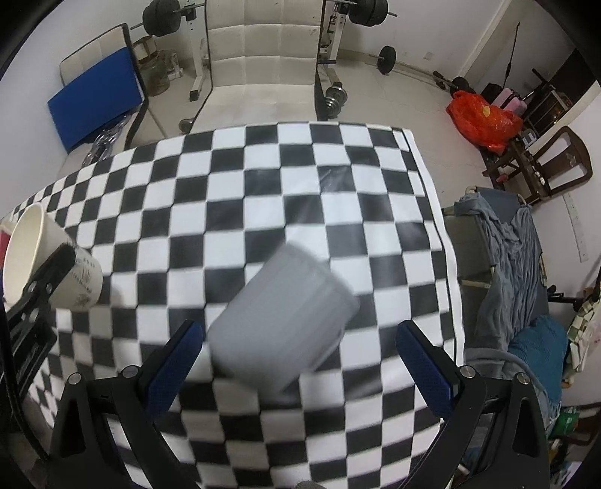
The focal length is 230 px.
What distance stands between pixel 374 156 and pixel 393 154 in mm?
33

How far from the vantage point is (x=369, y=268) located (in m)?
0.248

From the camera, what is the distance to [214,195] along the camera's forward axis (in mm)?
251

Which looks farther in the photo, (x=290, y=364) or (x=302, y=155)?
(x=302, y=155)

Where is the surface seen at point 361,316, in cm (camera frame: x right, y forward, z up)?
(6.7, 23.4, -6.5)

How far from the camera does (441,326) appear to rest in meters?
0.238

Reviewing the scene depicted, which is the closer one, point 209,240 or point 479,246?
point 209,240

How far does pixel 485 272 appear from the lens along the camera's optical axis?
106.3 cm

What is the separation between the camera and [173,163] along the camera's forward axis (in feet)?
0.844

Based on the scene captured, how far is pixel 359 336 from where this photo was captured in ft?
0.748

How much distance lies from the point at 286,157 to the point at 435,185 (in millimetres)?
1286

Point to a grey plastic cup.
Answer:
[281,319]

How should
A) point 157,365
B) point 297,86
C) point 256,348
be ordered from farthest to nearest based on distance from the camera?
point 297,86 > point 256,348 > point 157,365

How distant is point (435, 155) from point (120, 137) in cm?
176.0

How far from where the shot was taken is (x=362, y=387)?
0.214 meters

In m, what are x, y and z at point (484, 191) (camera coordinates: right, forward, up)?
(0.968, 0.888, 0.331)

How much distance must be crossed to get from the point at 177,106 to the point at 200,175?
1.499 metres

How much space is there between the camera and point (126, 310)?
206 mm
